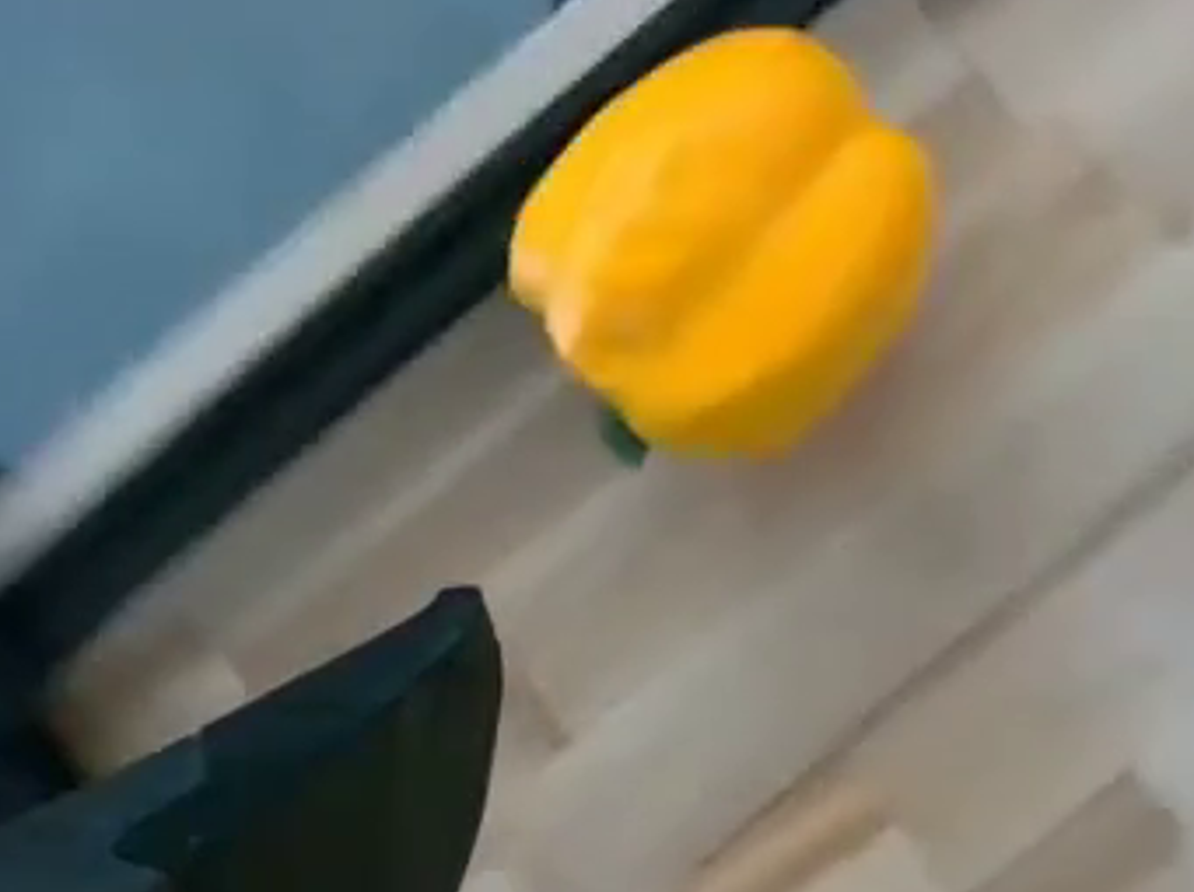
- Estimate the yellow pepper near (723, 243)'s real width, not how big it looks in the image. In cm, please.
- Something like 7.9cm.
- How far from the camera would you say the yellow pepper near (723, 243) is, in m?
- 0.217m from the camera.
